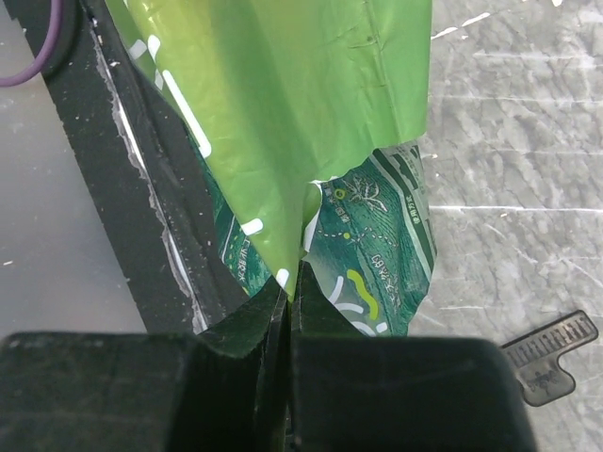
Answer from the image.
estimated depth of the point at x=441, y=271 - 27.7cm.
estimated depth of the point at x=519, y=46 - 25.1cm.
estimated depth of the point at x=207, y=136 - 9.1cm.
estimated depth of the point at x=447, y=111 - 26.3cm.
